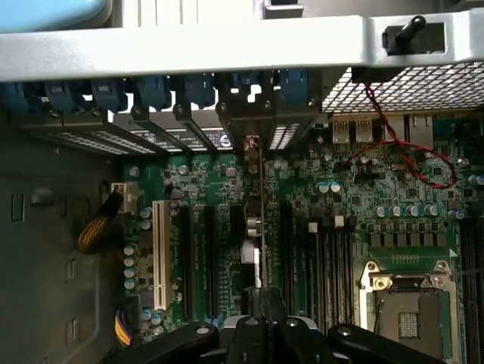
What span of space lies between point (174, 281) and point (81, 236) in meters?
0.087

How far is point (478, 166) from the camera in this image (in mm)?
239

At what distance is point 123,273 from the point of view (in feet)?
0.831

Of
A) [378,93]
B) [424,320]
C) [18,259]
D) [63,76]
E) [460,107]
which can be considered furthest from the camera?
[424,320]

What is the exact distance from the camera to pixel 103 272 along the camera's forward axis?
0.749 ft

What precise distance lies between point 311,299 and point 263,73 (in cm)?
18.4

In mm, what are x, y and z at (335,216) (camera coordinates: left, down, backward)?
(-71, 23, -225)

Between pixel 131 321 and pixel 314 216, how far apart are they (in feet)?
0.550

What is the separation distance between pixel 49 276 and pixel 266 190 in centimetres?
16.0

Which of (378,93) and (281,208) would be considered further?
(281,208)

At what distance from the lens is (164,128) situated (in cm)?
16.5

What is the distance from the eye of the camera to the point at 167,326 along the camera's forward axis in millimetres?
245

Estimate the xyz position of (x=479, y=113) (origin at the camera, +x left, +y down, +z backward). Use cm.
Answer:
(-17.4, -5.3, -21.6)

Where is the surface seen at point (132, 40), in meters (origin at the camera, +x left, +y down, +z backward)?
(0.036, -0.049, -0.099)

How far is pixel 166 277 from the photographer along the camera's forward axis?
23.6cm

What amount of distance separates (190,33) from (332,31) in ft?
0.153

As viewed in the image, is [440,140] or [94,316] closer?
[94,316]

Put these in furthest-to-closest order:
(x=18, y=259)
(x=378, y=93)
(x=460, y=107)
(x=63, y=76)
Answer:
(x=460, y=107) > (x=378, y=93) > (x=18, y=259) > (x=63, y=76)

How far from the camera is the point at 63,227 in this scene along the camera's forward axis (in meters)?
0.186

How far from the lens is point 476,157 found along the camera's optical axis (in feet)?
0.786

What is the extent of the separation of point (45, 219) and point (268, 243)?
157 millimetres

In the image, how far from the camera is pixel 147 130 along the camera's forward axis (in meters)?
0.161

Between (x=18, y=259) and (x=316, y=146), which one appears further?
(x=316, y=146)
